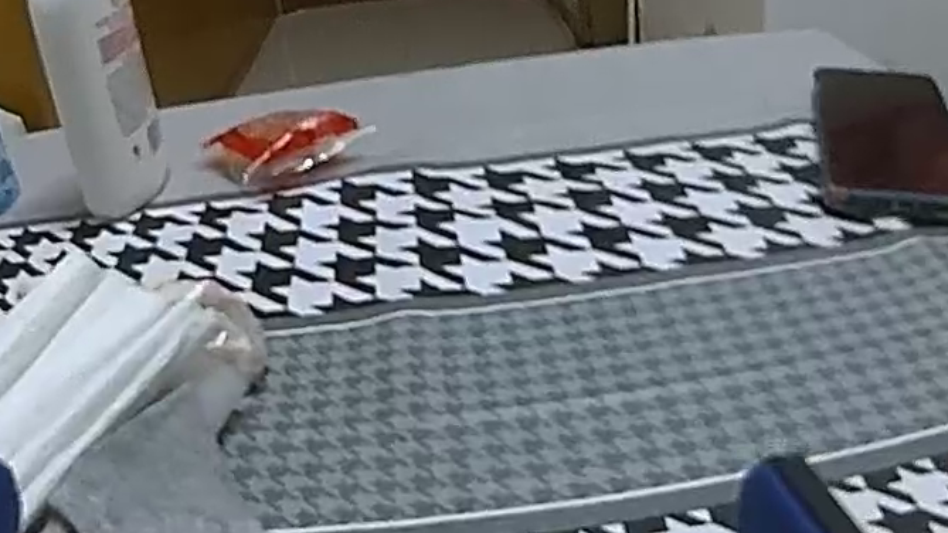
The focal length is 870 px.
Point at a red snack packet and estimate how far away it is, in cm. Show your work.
Position in the image: (291, 143)
Edges: (220, 171), (347, 115)
Size in the image = √((347 - 220)² + (171 - 115)²) = 139 px
True size ≈ 7.6 cm
Distance = focal length × true size / size in the image = 870 × 7.6 / 139 = 47.6 cm
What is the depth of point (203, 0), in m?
2.74
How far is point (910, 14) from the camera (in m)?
1.26
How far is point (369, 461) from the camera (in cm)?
26.1
